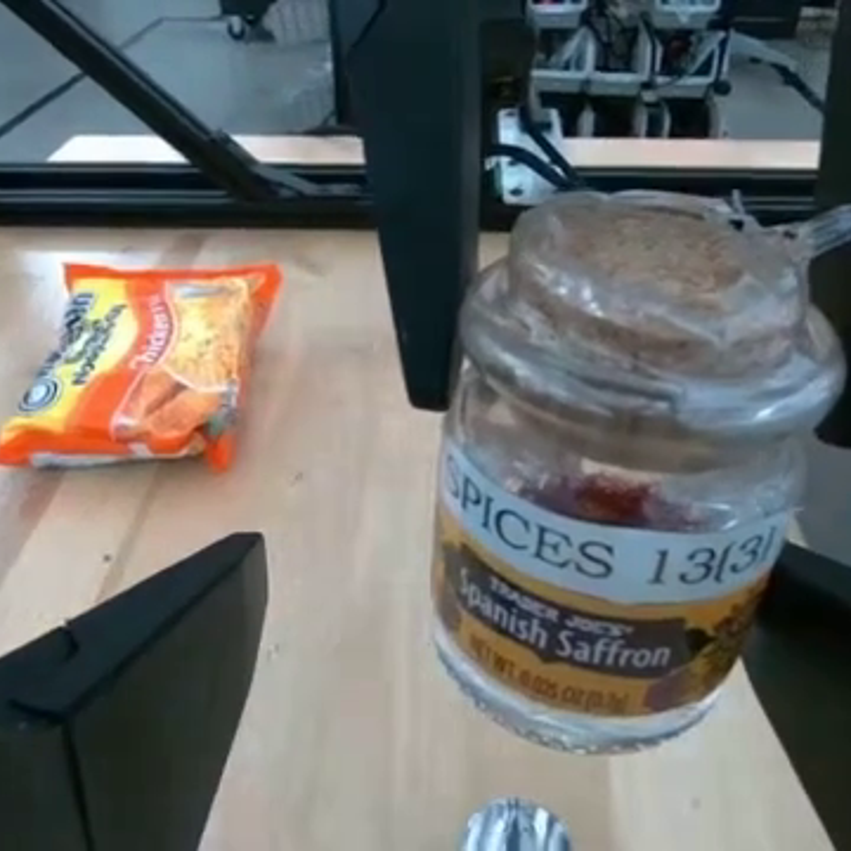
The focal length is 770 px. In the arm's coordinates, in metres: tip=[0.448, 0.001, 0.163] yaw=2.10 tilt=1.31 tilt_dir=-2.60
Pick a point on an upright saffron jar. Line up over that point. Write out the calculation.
Upright saffron jar: pixel (637, 473)
Spot straight below the gripper: (489, 558)
Gap right in the picture ≈ 0.011 m
Gap up in the picture ≈ -0.023 m, ignoring height (the point only appears above the landing spot because of the viewpoint)
Picture right, in the arm's axes = (cos(yaw), sin(yaw)) = (cos(2.10), sin(2.10)) = (-0.505, 0.863)
Picture up, in the arm's axes = (-sin(yaw), cos(yaw)) = (-0.863, -0.505)
Move = gap right × picture right + gap up × picture up = 0.011 × (-0.505, 0.863) + (-0.023) × (-0.863, -0.505) = (0.014, 0.021) m
Target = tip + move = (0.448, 0.001) + (0.014, 0.021) = (0.462, 0.022) m
Distance to move = √(0.014² + 0.021²) = 0.025 m
Lined up to begin with (within 0.02 m)? 0.025 ≥ 0.02, so no
